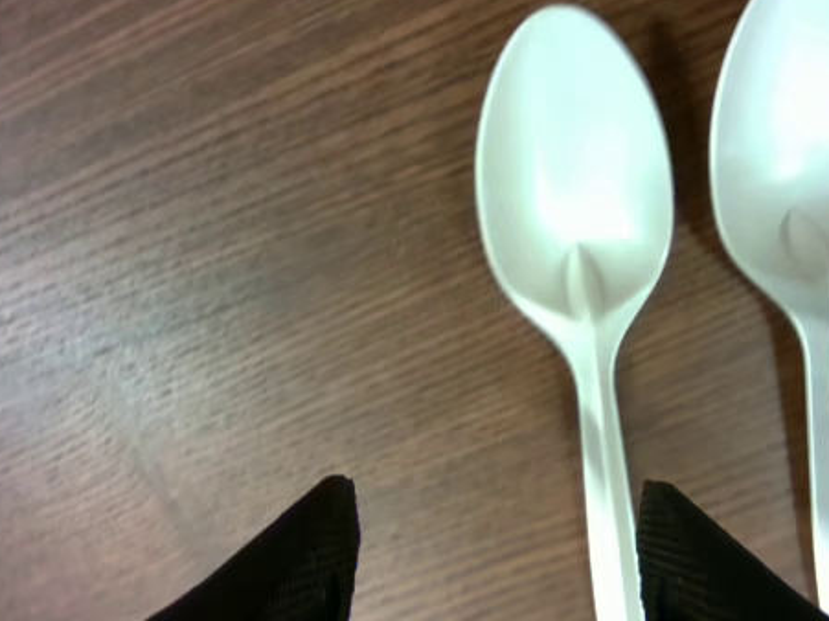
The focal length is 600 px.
gripper-frame in-plane end effector move to the spoon near (572, 155) ... 1 cm to the right, 5 cm up.
remaining stroke from fingertips to the spoon near (572, 155) ... 4 cm.
